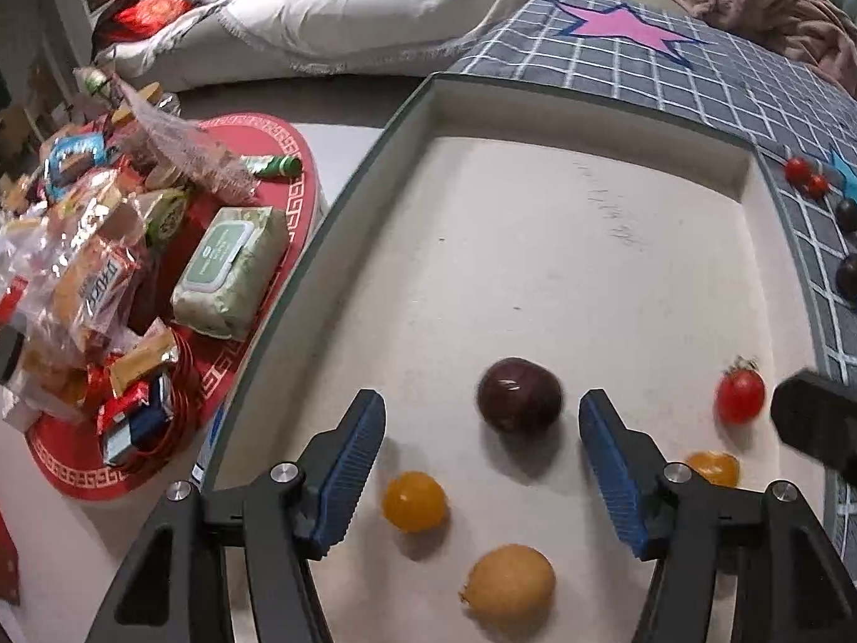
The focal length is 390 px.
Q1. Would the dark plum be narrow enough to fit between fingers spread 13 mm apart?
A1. No

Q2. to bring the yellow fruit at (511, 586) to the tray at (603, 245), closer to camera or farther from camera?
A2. Farther

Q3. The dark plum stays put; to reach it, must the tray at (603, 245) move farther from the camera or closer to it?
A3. Closer

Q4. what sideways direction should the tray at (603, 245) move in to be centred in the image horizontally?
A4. Left

